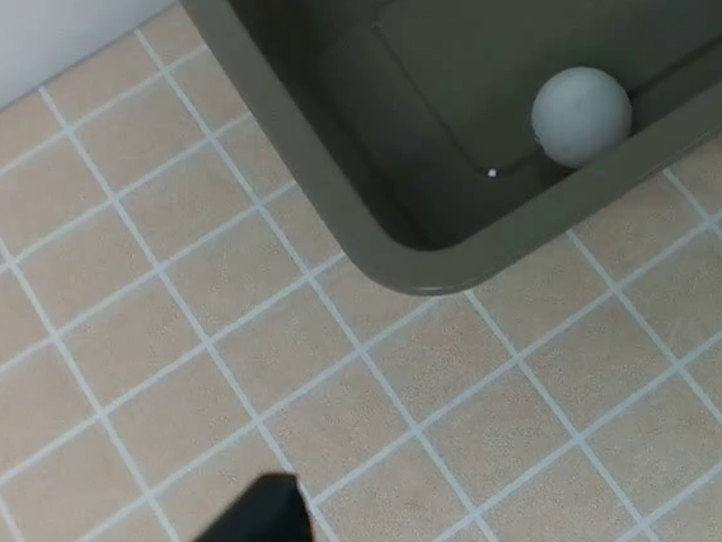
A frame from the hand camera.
Of the two, the point at <676, 173> and the point at <375, 258>, the farther is the point at <676, 173>.
Of the two, the point at <173, 493> and the point at <624, 171>, the farther is the point at <173, 493>.
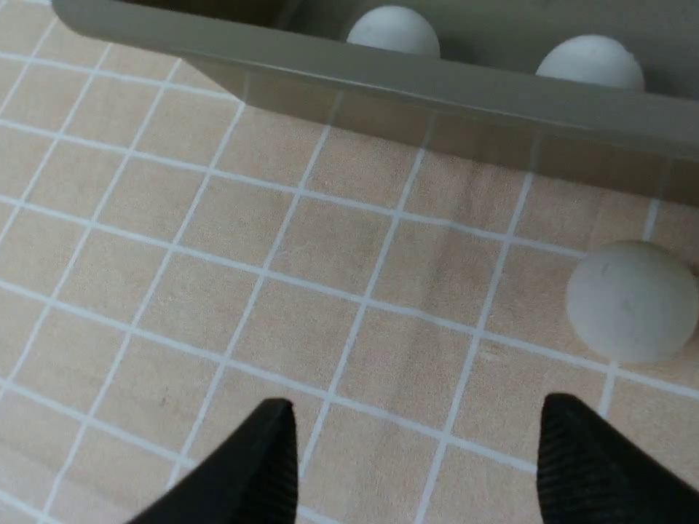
Of the two, the point at <77, 449> and the point at <652, 493>, the farther is the point at <77, 449>.
Of the two, the point at <302, 121> and the point at <610, 319>, the farther is the point at <302, 121>.
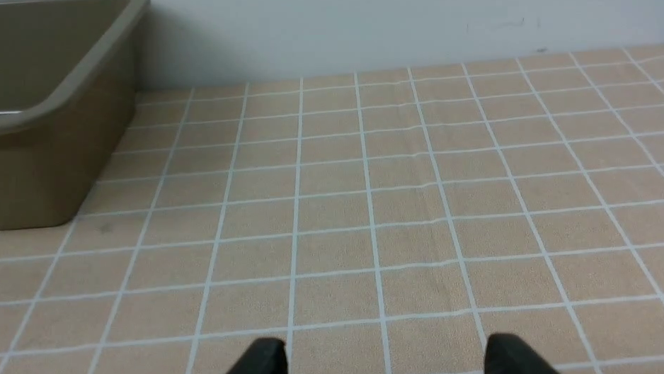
Of the two, the point at <224, 361> and the point at <657, 27>, the farther is the point at <657, 27>.
Of the two, the point at <425, 154> and the point at <204, 59>, the farther is the point at <204, 59>.
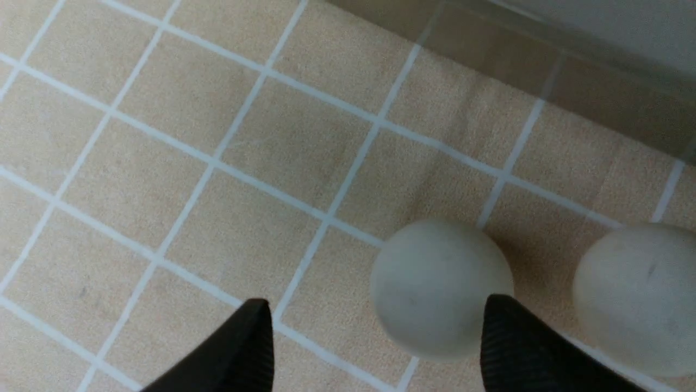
Of the two, the point at <410, 298> and the point at <302, 339>, the farther is the point at <302, 339>.
